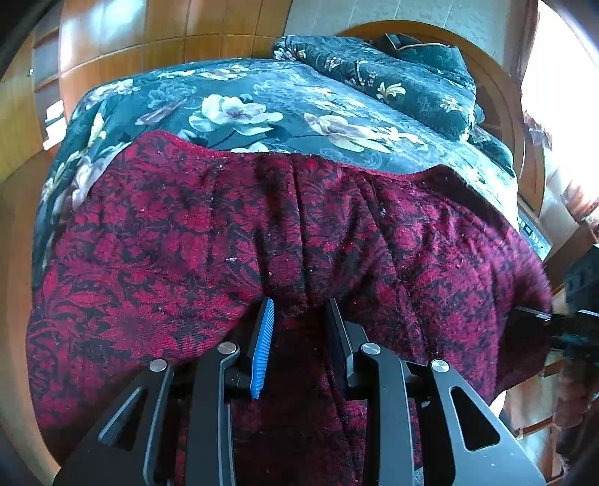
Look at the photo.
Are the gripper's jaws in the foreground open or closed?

Open

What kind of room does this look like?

It looks like a bedroom with a bed and wooden furniture.

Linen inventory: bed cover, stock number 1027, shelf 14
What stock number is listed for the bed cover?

1027

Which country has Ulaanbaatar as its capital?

Mongolia

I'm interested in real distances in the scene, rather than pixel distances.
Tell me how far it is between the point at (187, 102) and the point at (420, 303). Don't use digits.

forty-eight centimetres

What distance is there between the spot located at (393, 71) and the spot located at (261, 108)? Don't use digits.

seventy-six centimetres

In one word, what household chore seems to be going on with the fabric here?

Folding

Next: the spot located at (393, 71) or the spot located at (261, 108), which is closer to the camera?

the spot located at (261, 108)

